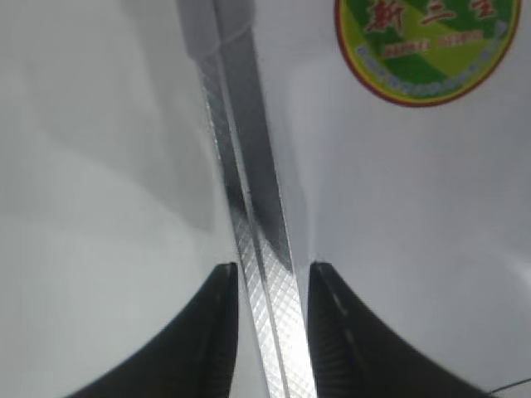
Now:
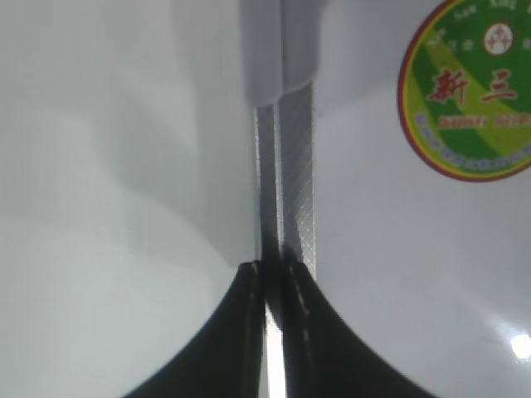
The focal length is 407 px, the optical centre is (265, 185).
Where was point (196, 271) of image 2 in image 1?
[174, 228]
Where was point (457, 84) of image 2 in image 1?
[393, 11]
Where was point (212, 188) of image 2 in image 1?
[177, 147]
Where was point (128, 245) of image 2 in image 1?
[106, 210]
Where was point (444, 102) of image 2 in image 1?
[383, 31]
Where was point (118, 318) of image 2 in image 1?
[109, 281]
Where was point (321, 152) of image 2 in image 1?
[273, 98]
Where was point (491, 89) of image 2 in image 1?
[428, 12]
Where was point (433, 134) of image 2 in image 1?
[378, 65]
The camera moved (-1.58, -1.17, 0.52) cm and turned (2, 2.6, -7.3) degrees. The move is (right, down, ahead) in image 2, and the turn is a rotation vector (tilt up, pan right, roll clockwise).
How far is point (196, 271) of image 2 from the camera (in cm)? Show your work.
Match in image 1: (174, 228)
Lens distortion: small
Without the rotation = (174, 228) rotated by (-2, -2.6, 7.3) degrees = (148, 230)
Disparity in x = 148 - 196 = -48 px
Pixels from centre = 148 - 265 = -117 px
Depth = (focal length × move right - pixels from centre × move ahead) / disparity = (407 × (-1.58) - (-117) × 0.52) / (-48) = (-643.06 - (-60.84)) / (-48) = -582.22 / (-48) = 12.1 cm
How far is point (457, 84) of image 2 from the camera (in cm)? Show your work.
Match in image 1: (393, 11)
Lens distortion: small
Without the rotation = (393, 11) rotated by (-2, -2.6, 7.3) degrees = (391, 46)
Disparity in x = 391 - 457 = -66 px
Pixels from centre = 391 - 265 = 126 px
Depth = (focal length × move right - pixels from centre × move ahead) / disparity = (407 × (-1.58) - 126 × 0.52) / (-66) = (-643.06 - 65.52) / (-66) = -708.58 / (-66) = 10.7 cm
